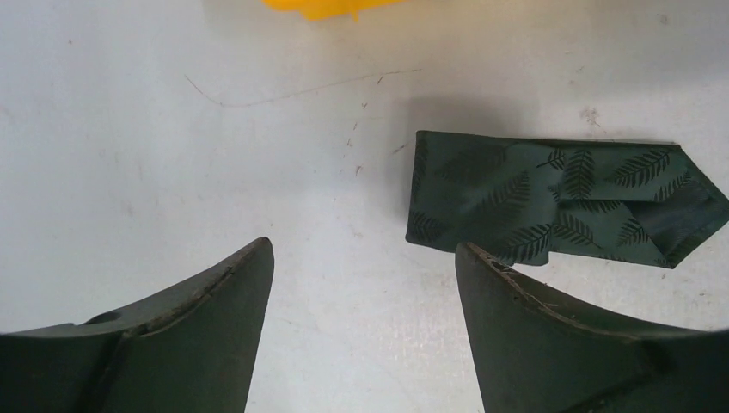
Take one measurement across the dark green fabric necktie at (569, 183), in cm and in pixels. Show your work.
Physical size ≈ 7.2 cm
Endpoints: (566, 252), (572, 140)
Apparent size = √((572 − 566)² + (252 − 140)²) = 112 px
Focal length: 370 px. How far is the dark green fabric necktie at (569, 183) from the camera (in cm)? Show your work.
Depth = focal length × physical size ÷ apparent size = 370 × 7.2 ÷ 112 = 23.8 cm
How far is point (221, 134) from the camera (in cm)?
26.2
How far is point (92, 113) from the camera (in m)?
0.27
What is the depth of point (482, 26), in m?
0.24
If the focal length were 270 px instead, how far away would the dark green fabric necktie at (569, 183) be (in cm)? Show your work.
Depth = focal length × physical size ÷ apparent size = 270 × 7.2 ÷ 112 = 17.4 cm
